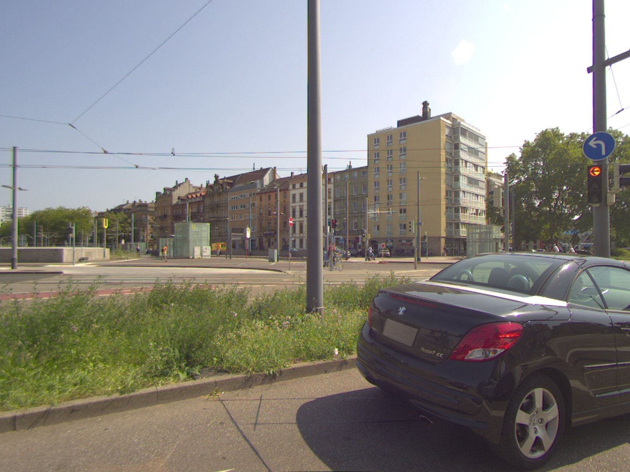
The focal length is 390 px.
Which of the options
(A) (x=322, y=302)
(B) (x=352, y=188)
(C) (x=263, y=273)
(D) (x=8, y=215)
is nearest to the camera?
(A) (x=322, y=302)

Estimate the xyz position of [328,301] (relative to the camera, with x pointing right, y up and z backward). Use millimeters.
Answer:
(284, -1228, -7548)

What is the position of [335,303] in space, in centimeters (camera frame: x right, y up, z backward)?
(43, -131, -784)

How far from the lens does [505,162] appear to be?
219 ft

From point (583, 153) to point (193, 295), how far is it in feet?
28.2

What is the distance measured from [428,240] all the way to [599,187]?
101 ft

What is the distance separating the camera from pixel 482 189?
2943 inches

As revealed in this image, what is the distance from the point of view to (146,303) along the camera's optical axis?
6.52 m

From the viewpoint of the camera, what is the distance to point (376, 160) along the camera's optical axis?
7409 centimetres

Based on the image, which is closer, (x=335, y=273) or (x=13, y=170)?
(x=335, y=273)

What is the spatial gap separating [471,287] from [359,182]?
75.3 m

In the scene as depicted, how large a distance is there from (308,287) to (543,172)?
64575 mm

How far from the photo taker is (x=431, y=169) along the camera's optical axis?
65.8 meters

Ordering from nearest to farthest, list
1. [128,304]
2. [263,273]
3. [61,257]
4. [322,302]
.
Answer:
[128,304] → [322,302] → [263,273] → [61,257]

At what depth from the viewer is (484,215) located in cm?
6477

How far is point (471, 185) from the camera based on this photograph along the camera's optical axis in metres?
71.0

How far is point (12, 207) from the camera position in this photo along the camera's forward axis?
2431cm

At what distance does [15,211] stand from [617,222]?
7181cm

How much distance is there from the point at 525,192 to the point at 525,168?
7.68 meters

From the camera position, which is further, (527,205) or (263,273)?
(527,205)

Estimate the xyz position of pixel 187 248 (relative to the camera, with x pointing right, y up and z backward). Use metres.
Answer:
(-15.17, -1.50, -47.21)

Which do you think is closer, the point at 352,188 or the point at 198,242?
the point at 198,242

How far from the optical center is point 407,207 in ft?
226
